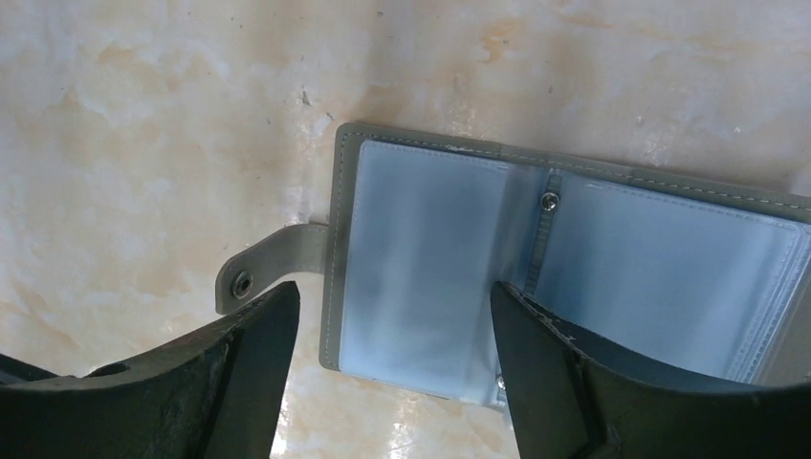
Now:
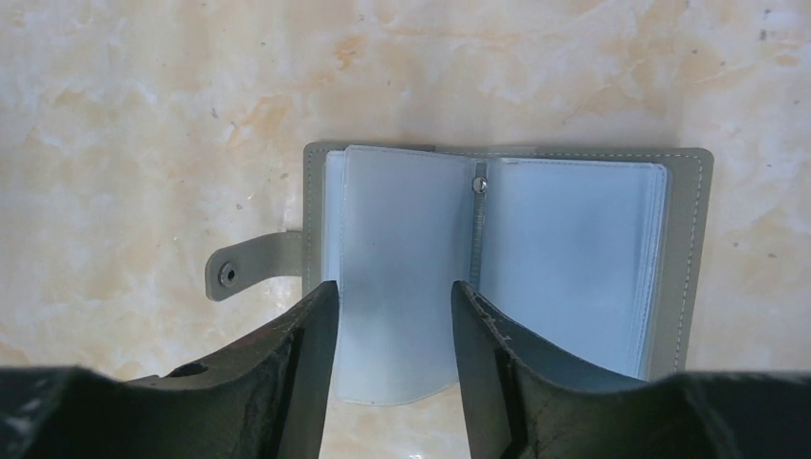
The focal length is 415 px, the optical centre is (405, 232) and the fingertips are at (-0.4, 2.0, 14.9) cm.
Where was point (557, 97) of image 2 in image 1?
[787, 138]
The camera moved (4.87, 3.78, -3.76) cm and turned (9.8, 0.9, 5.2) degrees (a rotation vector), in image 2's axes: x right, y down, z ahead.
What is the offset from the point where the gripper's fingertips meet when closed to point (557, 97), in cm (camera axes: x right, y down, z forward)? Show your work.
In image 1: (787, 138)
Lens distortion: small
With the camera's turn undone = (787, 138) rotated by (-9.8, -0.9, -5.2) degrees = (758, 179)
Shift in x = 758 − 557 = 201 px
Pixels from centre = 758 − 405 = 353 px
Depth = (focal length × move right − pixels from centre × move ahead) / shift = (415 × 4.87 − 353 × (-3.76)) / 201 = (2021.05 − (-1327.28)) / 201 = 3348.33 / 201 = 16.7 cm
Right of the camera = (x − centre x) × depth / focal length = (557 − 405) × 16.7 / 415 = 6.1 cm
Down from the camera = (y − centre y) × depth / focal length = (97 − 232) × 16.7 / 415 = -5.4 cm
From the fingertips = (right, down, depth) − fingertips = (6.1, -5.4, 16.7) − (-0.4, 2.0, 14.9) = (6.5, -7.4, 1.8) cm
Between the fingers? no
